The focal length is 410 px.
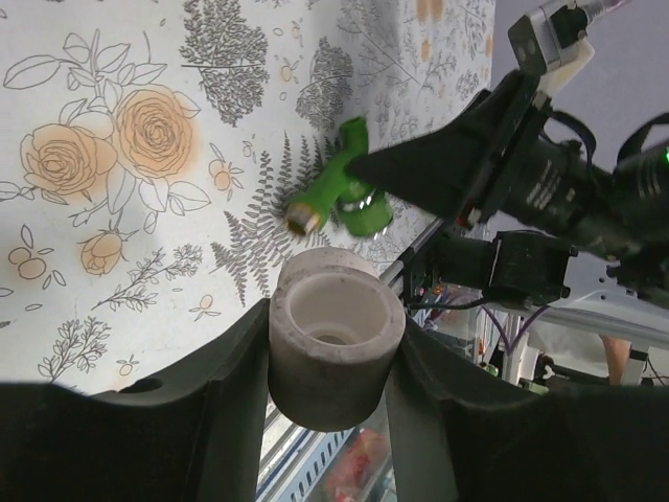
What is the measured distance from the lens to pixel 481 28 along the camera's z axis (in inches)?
21.76

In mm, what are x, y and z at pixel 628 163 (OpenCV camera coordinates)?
(173, -55, 238)

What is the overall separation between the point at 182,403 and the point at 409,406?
0.050 meters

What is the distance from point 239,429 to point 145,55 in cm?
15.9

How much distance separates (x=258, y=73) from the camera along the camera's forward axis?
0.225m

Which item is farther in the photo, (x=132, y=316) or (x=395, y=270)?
(x=395, y=270)

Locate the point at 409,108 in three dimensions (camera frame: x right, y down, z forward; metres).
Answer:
(0.071, -0.146, 0.399)

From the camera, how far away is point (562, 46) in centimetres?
25.6

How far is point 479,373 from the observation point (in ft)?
0.267

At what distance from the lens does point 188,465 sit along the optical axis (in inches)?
2.42

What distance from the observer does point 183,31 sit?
183 mm

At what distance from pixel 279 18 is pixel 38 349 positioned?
206 millimetres

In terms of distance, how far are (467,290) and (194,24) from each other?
49.2cm

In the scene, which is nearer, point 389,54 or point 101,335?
point 101,335

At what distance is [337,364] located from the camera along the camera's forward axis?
0.324 feet

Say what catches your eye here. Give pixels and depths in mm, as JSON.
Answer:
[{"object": "white socket", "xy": [335, 349], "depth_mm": 99}]

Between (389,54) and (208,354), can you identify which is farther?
(389,54)

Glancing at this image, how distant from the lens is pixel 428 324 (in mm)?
568
